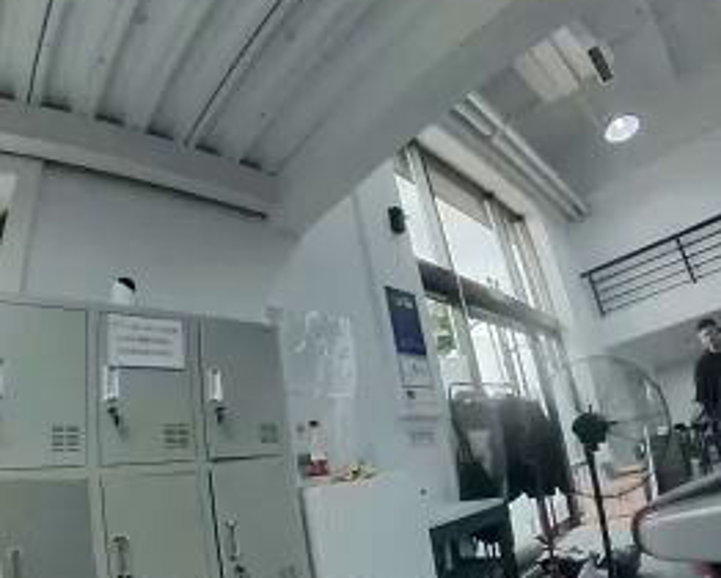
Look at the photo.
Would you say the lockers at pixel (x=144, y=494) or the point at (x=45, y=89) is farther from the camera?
the point at (x=45, y=89)
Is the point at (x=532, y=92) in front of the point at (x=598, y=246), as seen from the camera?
yep
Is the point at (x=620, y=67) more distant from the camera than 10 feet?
yep
